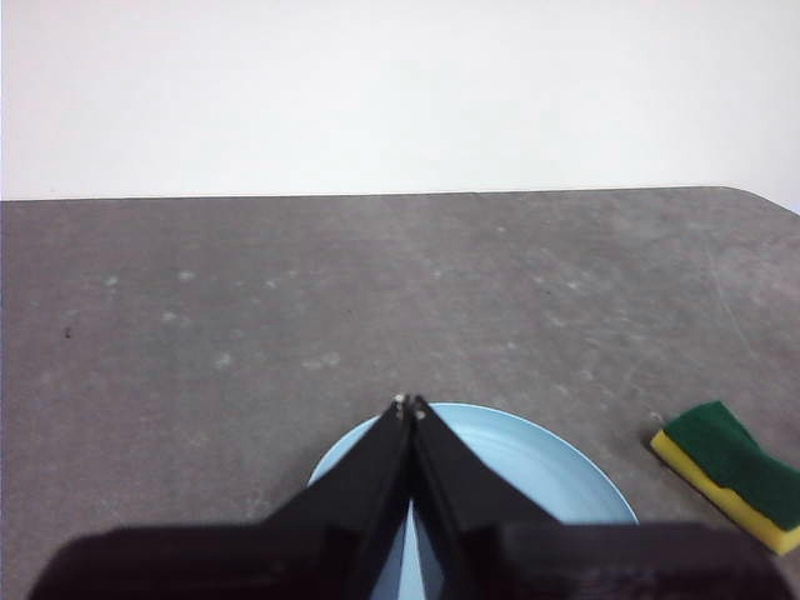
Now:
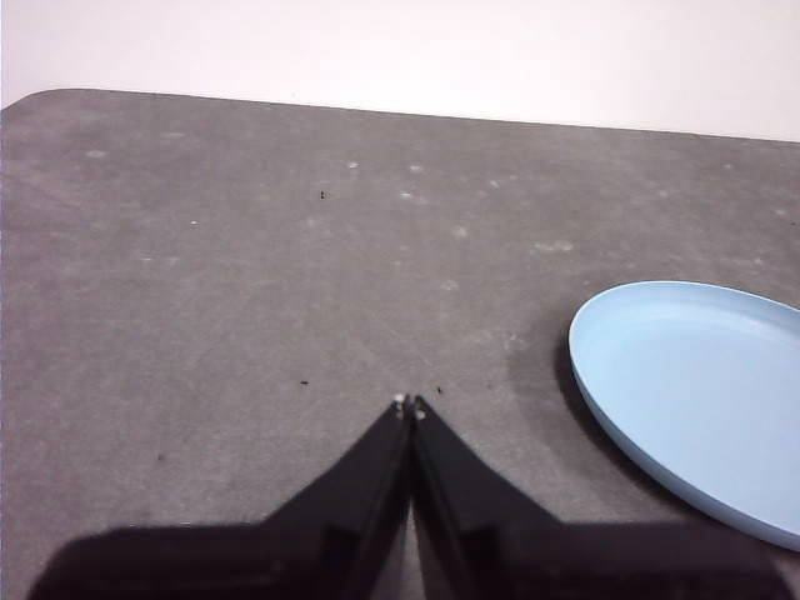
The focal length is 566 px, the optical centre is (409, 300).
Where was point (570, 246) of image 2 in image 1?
[338, 359]
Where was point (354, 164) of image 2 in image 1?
[113, 280]
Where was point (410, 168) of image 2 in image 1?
[180, 276]
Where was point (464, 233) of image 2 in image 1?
[228, 360]
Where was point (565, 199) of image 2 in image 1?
[341, 295]
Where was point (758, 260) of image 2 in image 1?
[511, 344]
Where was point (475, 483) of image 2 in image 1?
on the gripper
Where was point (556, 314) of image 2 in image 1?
[309, 455]
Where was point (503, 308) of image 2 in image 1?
[254, 459]
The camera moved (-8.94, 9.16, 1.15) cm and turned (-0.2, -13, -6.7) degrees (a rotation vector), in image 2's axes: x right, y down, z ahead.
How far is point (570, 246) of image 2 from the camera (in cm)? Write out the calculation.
In image 1: (338, 359)
Lens distortion: small
With the camera's turn undone = (338, 359) rotated by (0.2, 13, 6.7) degrees = (460, 356)
Parallax in x = 460 - 570 = -110 px
Pixels from centre = 460 - 409 = 51 px
Depth = (focal length × move right - pixels from centre × move ahead) / parallax = (566 × (-8.94) - 51 × 1.15) / (-110) = (-5060.04 - 58.65) / (-110) = -5118.69 / (-110) = 46.5 cm
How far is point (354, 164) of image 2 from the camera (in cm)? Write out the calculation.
In image 1: (113, 280)
Lens distortion: small
With the camera's turn undone = (113, 280) rotated by (0.2, 13, 6.7) degrees = (265, 255)
Parallax in y = 255 - 164 = 91 px
Pixels from centre = 255 - 300 = -45 px
Depth = (focal length × move down - pixels from centre × move ahead) / parallax = (566 × 9.16 - (-45) × 1.15) / 91 = (5184.56 - (-51.75)) / 91 = 5236.31 / 91 = 57.5 cm
